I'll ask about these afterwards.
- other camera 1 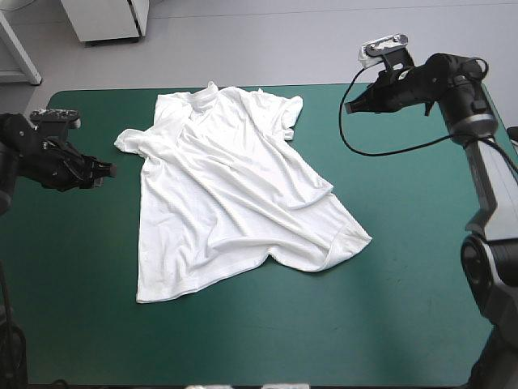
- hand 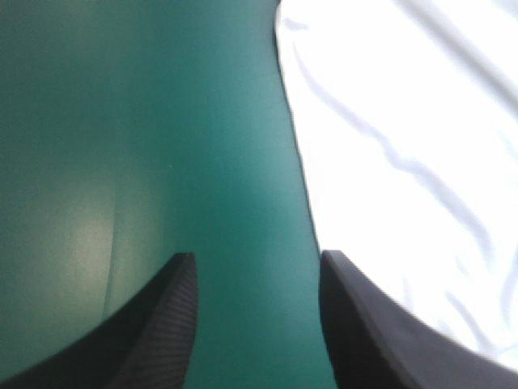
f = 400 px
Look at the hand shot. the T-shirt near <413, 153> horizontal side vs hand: right
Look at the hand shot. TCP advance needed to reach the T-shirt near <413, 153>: 176 mm
